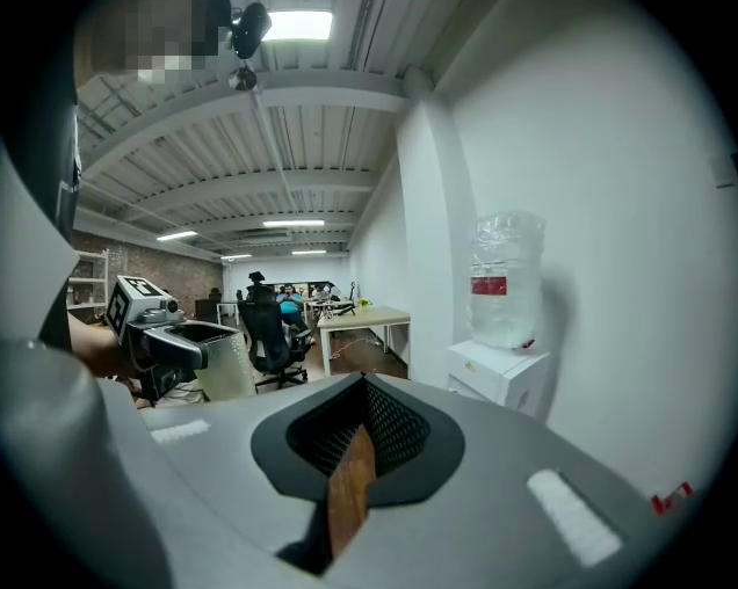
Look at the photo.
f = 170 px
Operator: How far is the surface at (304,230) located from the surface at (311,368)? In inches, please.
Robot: 154.7 inches.
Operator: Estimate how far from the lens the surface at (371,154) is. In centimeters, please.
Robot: 227.3 centimeters.
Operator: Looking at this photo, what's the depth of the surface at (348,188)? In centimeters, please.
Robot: 272.1 centimeters.
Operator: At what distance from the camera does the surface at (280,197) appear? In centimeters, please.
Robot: 318.1 centimeters.
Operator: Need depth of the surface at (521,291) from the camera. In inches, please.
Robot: 17.5 inches.
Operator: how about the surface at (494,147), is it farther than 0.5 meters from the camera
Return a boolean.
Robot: True
